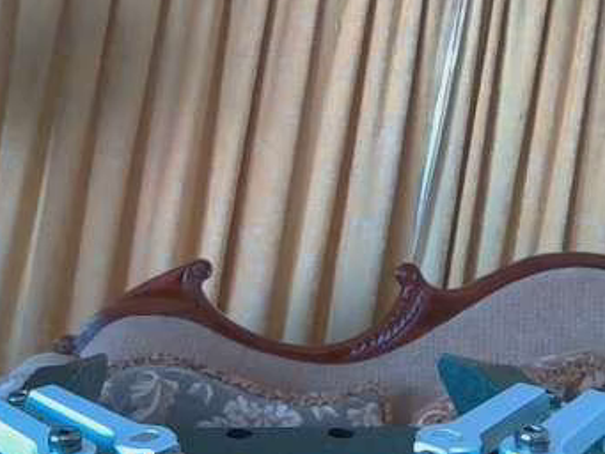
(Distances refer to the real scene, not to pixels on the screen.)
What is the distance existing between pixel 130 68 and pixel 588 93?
161.0 cm

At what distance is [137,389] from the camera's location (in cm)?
156.6

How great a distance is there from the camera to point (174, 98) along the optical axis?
93.35 inches

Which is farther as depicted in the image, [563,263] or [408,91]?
[408,91]

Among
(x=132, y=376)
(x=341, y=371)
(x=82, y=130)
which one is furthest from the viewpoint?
(x=82, y=130)

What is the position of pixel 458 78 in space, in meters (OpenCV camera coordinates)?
(0.534, -0.514, 2.459)

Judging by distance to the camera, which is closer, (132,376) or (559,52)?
(132,376)

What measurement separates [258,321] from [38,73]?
3.740ft

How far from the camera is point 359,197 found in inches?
95.74

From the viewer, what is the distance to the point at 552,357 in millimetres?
1769

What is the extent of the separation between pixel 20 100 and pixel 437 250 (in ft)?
5.015

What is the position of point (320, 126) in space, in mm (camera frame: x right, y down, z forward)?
(57, -346, 2416)

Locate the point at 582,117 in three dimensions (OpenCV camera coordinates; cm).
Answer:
(98.3, -38.8, 254.9)

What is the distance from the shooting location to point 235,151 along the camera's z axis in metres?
2.390

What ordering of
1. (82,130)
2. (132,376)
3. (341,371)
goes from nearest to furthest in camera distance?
(132,376) → (341,371) → (82,130)

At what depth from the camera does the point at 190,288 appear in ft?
6.152

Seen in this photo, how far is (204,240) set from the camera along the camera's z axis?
240.5 cm

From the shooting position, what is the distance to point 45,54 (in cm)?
231.4

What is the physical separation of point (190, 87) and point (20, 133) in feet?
1.996

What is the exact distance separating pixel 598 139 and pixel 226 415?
5.646 ft

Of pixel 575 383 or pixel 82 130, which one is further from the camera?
pixel 82 130

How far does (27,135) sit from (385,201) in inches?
49.25

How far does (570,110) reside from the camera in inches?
100.06
